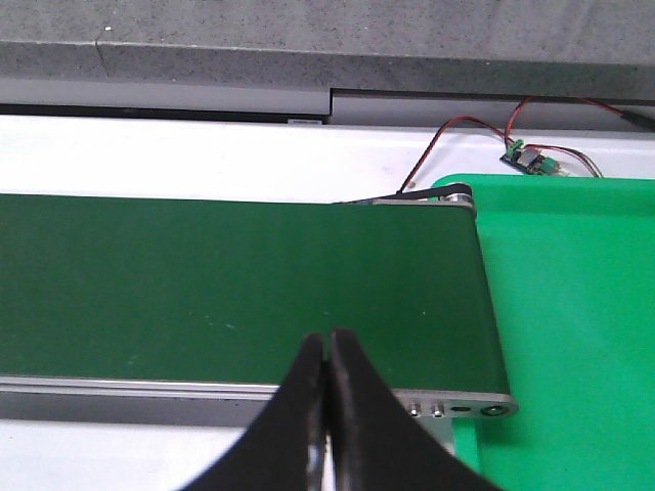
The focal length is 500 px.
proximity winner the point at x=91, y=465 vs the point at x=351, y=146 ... point at x=91, y=465
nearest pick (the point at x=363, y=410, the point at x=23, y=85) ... point at x=363, y=410
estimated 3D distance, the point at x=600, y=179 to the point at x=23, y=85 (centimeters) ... 58.6
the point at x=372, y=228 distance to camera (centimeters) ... 37.5
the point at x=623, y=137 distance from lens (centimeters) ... 54.9
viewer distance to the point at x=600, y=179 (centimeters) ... 46.2
